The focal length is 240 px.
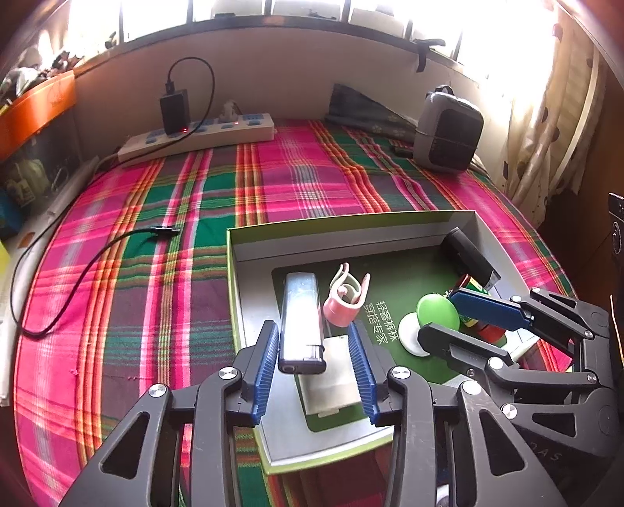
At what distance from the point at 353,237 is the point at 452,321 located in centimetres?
9.9

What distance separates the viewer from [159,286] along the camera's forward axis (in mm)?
159

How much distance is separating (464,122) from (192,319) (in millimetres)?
416

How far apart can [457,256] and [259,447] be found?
207 millimetres

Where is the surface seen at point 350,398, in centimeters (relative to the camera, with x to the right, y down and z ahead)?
(2.0, 6.8, 10.9)

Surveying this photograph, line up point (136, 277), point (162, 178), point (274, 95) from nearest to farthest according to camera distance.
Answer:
point (136, 277) → point (162, 178) → point (274, 95)

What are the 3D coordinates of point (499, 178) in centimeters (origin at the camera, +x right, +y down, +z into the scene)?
(47.1, -22.0, 43.9)

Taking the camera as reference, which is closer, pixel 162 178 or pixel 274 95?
pixel 162 178

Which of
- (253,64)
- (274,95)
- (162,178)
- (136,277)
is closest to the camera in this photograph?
(136,277)

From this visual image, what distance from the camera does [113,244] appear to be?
0.576 ft

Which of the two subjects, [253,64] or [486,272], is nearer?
[486,272]

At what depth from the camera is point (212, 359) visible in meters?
0.13

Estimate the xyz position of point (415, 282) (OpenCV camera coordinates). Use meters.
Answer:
(0.086, 0.014, 0.186)

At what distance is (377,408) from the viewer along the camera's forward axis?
0.07 m

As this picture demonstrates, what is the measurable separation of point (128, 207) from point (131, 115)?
0.859ft

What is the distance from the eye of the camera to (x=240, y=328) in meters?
0.13

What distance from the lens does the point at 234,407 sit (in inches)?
2.58

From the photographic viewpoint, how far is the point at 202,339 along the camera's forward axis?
14.0 cm

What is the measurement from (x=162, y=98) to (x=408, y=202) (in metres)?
0.37

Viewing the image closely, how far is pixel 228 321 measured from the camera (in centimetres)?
15.1

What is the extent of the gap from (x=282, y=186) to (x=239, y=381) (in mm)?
215

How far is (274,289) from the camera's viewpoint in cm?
16.9
